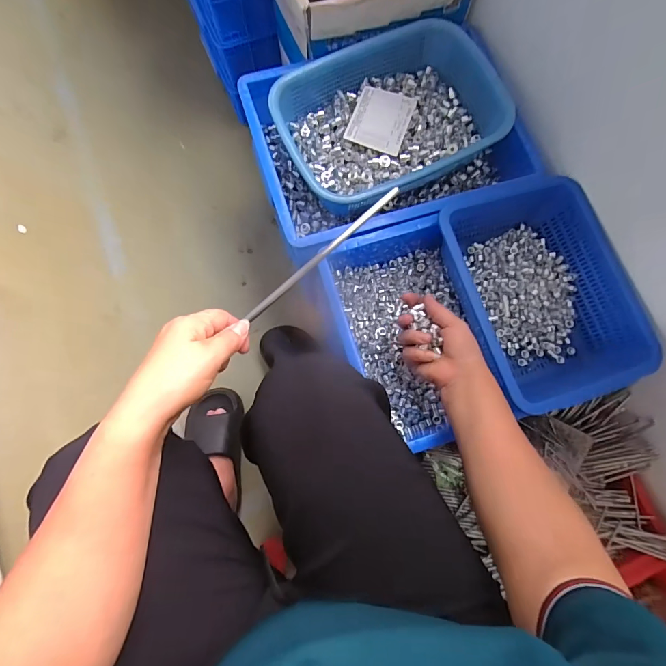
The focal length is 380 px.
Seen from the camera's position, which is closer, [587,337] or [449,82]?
[587,337]

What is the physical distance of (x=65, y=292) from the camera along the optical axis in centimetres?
88.9

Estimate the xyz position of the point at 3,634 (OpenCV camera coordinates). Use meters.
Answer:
(-0.203, 0.186, 0.236)

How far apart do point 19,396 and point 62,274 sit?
11.14 inches

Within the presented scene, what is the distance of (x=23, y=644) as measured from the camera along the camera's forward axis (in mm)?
238

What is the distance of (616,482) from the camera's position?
0.67 metres

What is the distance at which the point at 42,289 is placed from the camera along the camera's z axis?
870mm

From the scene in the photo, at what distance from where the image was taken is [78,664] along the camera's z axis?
0.845 ft

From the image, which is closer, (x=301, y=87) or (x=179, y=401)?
(x=179, y=401)

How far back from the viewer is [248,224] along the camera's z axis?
90.1 centimetres

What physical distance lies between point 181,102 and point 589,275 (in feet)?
3.20

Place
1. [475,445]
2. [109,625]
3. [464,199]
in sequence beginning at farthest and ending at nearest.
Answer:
[464,199] → [475,445] → [109,625]

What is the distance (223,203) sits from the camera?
0.92 metres

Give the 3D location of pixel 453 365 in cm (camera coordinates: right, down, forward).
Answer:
(14.8, 4.0, 47.0)

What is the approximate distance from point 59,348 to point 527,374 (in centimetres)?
96.8

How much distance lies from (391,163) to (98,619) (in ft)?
2.08

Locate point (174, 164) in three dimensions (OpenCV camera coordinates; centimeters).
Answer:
(-38.5, -40.8, 93.4)

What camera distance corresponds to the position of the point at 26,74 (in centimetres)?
100.9

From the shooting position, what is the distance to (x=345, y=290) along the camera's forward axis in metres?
0.61

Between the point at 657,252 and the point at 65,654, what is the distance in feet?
2.65

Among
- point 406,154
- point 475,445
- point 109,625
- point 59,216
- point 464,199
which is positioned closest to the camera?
point 109,625

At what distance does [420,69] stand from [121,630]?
2.759 ft

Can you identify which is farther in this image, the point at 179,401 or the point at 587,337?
the point at 587,337
